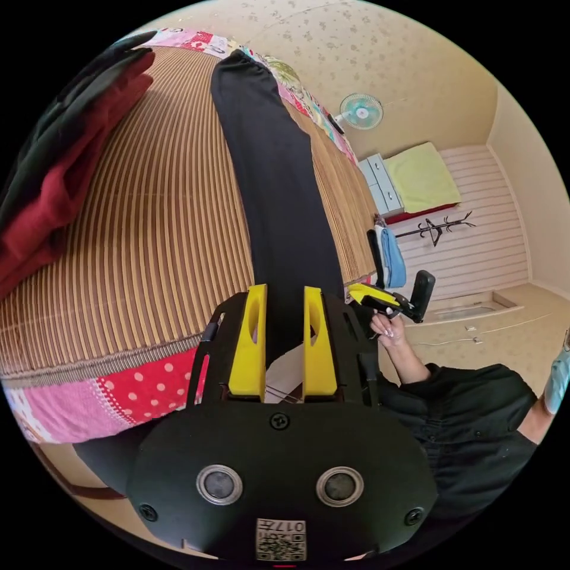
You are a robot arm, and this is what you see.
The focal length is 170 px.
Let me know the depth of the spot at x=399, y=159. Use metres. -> Roughly 1.703 metres.
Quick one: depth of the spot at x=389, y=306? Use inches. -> The depth is 11.7 inches.
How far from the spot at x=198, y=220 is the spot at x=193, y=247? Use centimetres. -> ~3.7 centimetres
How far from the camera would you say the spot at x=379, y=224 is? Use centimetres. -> 104.0 centimetres, roughly.
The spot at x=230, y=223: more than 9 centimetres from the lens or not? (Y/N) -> Y.
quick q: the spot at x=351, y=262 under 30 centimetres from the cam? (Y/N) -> N.
